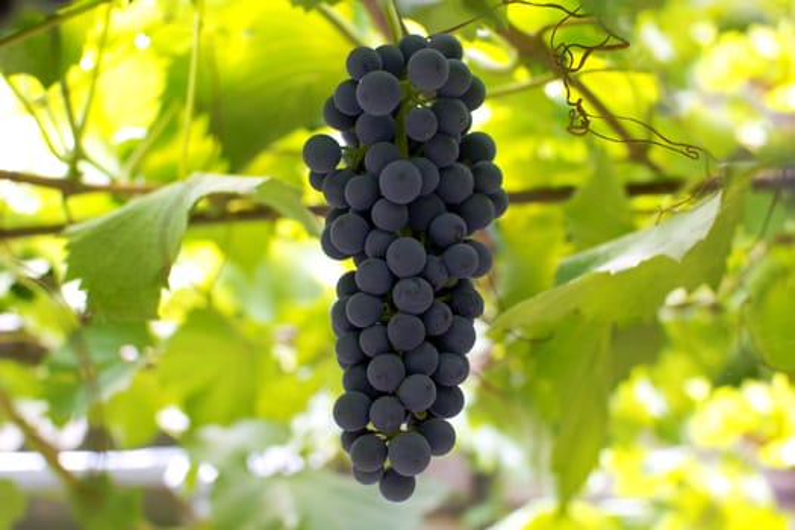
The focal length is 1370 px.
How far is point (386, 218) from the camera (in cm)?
48.7
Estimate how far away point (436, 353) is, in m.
0.488
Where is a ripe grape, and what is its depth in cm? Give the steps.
Position in the image: (406, 247)
Edge pixels: (397, 497), (411, 38)
Span in the image = √((411 − 397)² + (497 − 38)²) = 459 px
Actual span ≈ 16.5 cm
Depth = focal length × actual span / span in the image = 1370 × 16.5 / 459 = 49.2 cm
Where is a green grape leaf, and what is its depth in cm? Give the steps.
Position in the image: (638, 265)
Edge pixels: (495, 329), (741, 214)
Span in the image = √((741 − 495)² + (329 − 214)²) = 272 px
Actual span ≈ 11.7 cm
Depth = focal length × actual span / span in the image = 1370 × 11.7 / 272 = 58.9 cm
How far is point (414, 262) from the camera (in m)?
0.480
